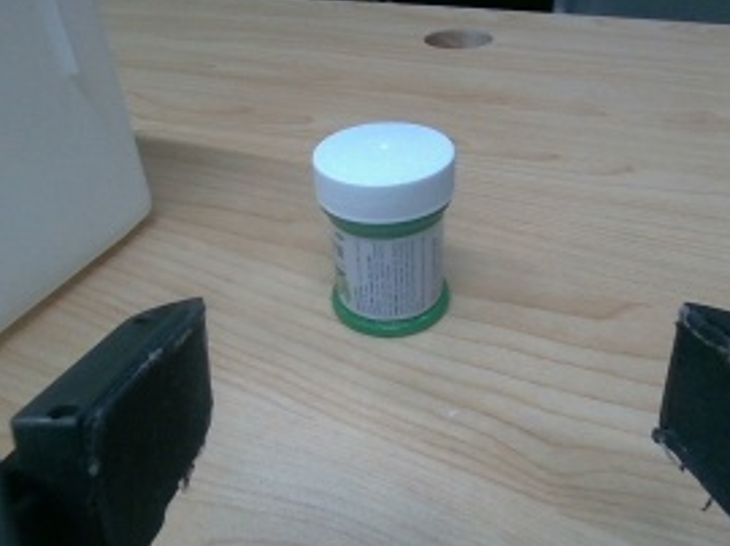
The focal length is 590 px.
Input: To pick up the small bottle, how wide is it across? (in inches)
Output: 1.2
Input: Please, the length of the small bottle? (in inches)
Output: 2.6
